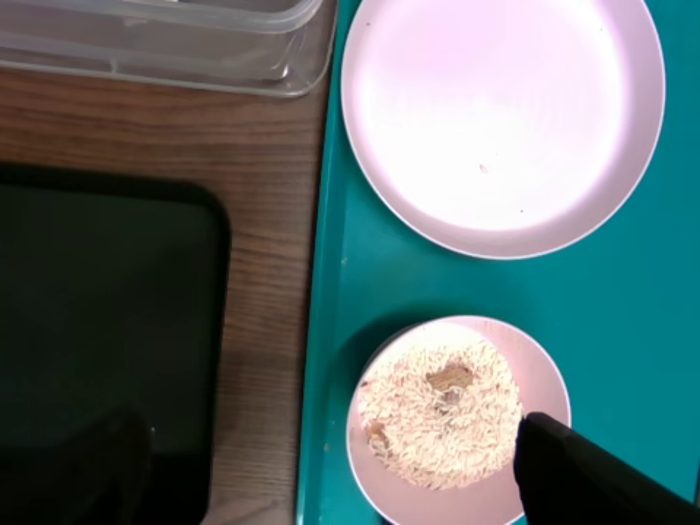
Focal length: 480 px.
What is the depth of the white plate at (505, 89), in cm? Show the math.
Actual size: about 18.0 cm
Opposite edges: (347, 129), (659, 129)
Apparent size = 659 - 347 = 312 px
Depth = focal length * actual size / apparent size = 480 * 18.0 / 312 = 27.7 cm
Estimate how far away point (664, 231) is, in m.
0.296
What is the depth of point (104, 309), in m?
0.266
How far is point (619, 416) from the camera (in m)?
0.302
